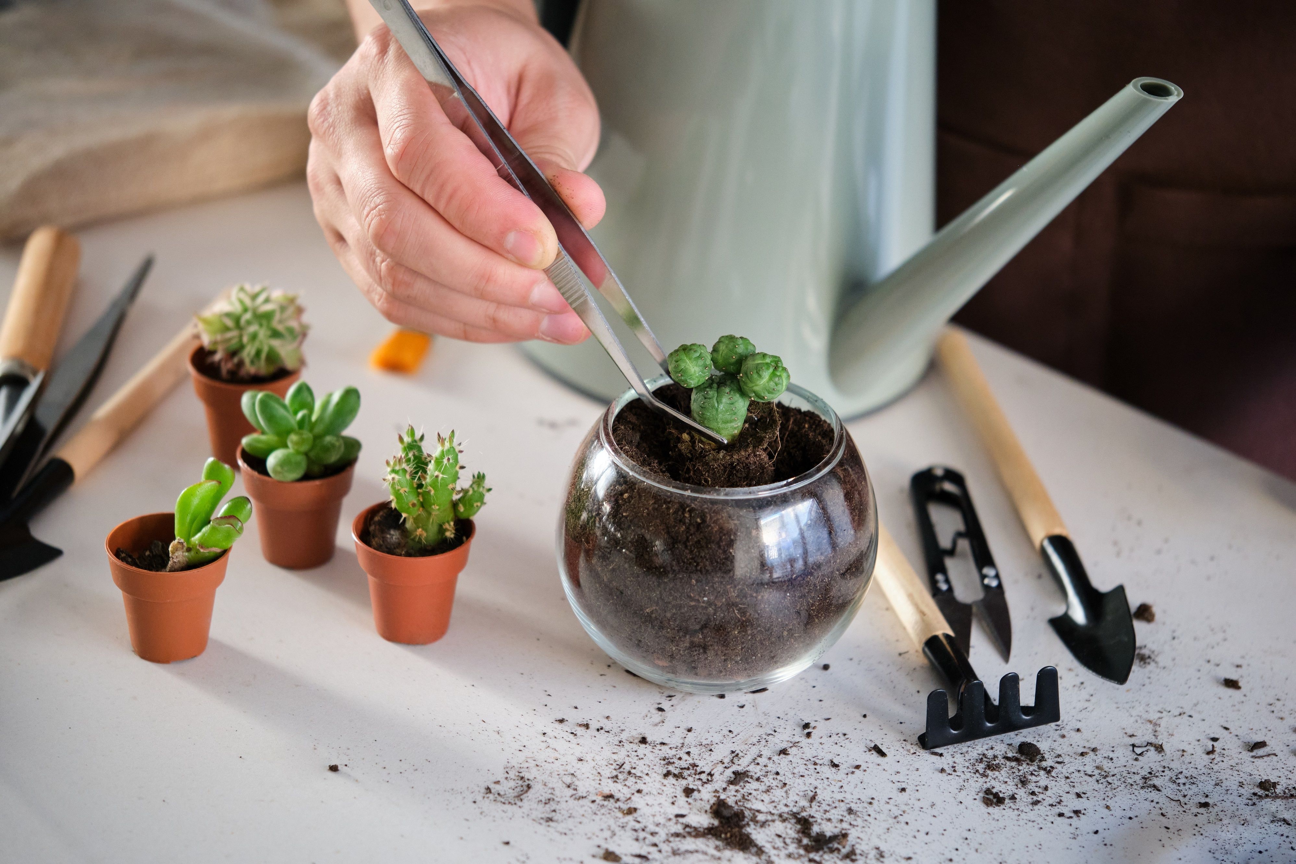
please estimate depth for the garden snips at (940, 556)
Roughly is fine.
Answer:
0.53 metres
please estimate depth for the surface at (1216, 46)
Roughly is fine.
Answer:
0.66 metres
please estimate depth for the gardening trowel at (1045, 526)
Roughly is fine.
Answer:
0.54 metres
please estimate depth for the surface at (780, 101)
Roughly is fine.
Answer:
0.54 metres
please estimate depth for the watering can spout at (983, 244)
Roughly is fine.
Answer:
0.52 metres
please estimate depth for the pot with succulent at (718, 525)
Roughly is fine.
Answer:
0.43 metres
